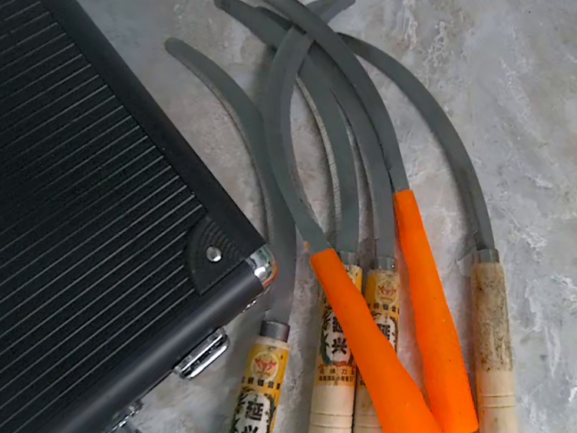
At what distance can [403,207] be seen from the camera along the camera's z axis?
12.33 inches

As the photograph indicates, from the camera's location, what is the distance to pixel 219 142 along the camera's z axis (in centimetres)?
31.6

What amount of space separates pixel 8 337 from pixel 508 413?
0.823ft

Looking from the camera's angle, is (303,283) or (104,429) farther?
(303,283)

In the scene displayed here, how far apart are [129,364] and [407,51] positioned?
0.824ft

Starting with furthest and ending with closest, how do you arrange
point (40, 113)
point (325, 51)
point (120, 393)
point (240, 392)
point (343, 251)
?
point (325, 51) > point (343, 251) > point (240, 392) > point (40, 113) > point (120, 393)

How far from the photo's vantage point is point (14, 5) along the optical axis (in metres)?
0.251

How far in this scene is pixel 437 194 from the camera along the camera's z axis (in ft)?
1.086

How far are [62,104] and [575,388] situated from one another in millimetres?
332

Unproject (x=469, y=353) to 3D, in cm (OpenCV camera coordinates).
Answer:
(11.6, 8.2, 30.8)

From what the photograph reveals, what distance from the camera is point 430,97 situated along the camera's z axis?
1.130 ft

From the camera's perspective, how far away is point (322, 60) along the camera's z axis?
33.5 cm

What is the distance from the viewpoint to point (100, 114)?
0.805 feet

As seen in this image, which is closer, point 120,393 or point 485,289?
point 120,393

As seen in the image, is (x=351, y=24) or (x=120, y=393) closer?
(x=120, y=393)

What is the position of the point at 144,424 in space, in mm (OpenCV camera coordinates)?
(-71, 101, 276)

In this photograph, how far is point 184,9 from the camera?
332mm

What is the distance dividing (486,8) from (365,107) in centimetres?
12.9

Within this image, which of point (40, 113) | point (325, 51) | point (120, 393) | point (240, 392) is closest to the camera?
point (120, 393)

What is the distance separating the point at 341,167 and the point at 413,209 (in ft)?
0.164

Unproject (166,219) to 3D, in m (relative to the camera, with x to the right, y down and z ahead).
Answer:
(-0.049, 0.003, 0.238)

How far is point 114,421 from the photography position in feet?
0.741

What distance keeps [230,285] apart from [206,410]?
0.280 ft
